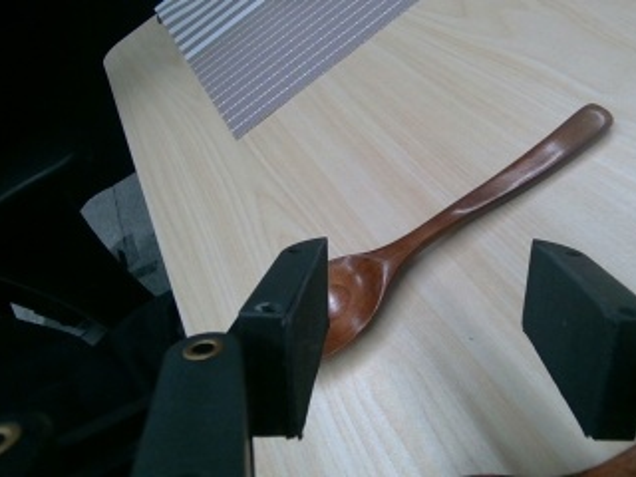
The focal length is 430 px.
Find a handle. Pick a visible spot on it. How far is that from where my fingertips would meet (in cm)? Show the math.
Where the fingertips would meet: pixel (419, 263), depth ≈ 11.2 cm
Handle: pixel (585, 126), depth ≈ 18.4 cm
Forward = object depth − fingertip depth = 18.4 − 11.2 = 7.2 cm
Right of the fingertips ≈ 7.7 cm
Down from the fingertips ≈ -5.5 cm
Distance = √(forward² + right² + down²) = √(7.2² + 7.7² + (-5.5)²) = 11.9 cm
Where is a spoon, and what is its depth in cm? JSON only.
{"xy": [360, 273], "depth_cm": 18.2}
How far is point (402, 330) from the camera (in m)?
0.18
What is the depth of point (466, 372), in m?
0.16
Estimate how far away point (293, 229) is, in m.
0.23
